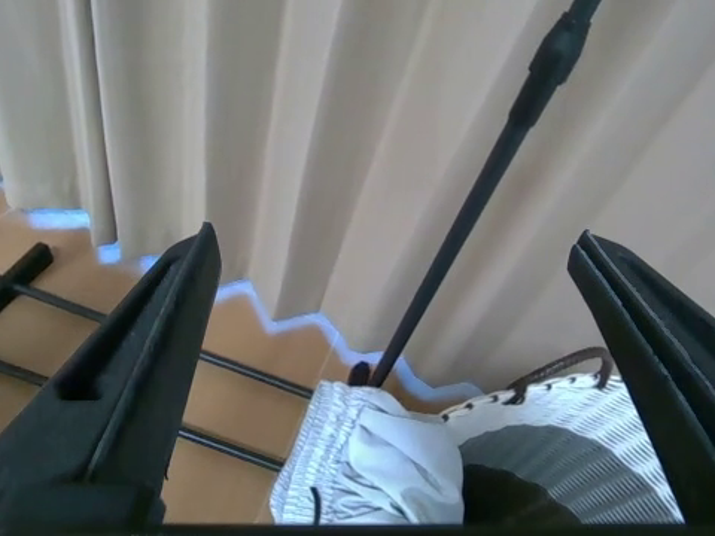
* **3D dist the point at (642, 23) to the point at (492, 274):** 460 millimetres
* **viewer distance to the point at (492, 274):** 911 millimetres
* **the point at (145, 46) z-depth:** 732 millimetres
* **the point at (642, 23) vs the point at (203, 55) farther:** the point at (203, 55)
* **the point at (273, 262) depth value:** 1005 millimetres
* **the point at (306, 125) camera distance:** 803 millimetres
* **est. distance the point at (306, 125) to the point at (203, 55):** 185 millimetres
* **distance from camera to the point at (627, 192):** 733 millimetres
